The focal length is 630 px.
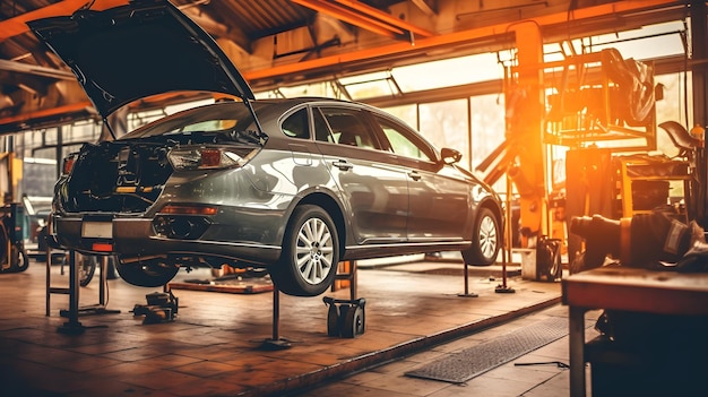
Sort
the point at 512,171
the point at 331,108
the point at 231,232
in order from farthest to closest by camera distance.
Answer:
the point at 512,171 > the point at 331,108 > the point at 231,232

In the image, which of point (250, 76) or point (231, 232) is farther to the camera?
point (250, 76)

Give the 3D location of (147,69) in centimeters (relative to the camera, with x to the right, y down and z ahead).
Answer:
(-141, -88, 429)

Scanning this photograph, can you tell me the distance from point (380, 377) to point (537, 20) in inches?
285

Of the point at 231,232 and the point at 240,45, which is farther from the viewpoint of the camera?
the point at 240,45

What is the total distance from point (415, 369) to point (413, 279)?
4762mm

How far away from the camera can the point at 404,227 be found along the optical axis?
5.35m

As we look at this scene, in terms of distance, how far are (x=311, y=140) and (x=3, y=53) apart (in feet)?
40.2

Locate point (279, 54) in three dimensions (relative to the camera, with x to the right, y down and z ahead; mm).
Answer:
(-1488, -2886, 12633)

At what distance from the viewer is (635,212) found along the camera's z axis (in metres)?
7.17

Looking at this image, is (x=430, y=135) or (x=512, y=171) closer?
(x=512, y=171)

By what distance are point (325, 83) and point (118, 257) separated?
9775 millimetres

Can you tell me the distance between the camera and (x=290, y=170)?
427 cm

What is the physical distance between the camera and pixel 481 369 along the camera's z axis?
4.02 m

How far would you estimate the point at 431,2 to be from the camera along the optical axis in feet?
34.4

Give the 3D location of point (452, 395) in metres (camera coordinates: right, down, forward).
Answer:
(0.55, 1.09, 3.47)

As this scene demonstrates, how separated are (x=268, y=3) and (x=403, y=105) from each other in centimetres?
358

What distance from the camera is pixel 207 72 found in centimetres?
400

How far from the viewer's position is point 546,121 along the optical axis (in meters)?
8.28

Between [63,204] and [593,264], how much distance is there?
3.60 m

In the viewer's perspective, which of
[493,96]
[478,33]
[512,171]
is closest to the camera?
[512,171]

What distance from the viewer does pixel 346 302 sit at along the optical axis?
473 cm

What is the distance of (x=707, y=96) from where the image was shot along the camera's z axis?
954 cm
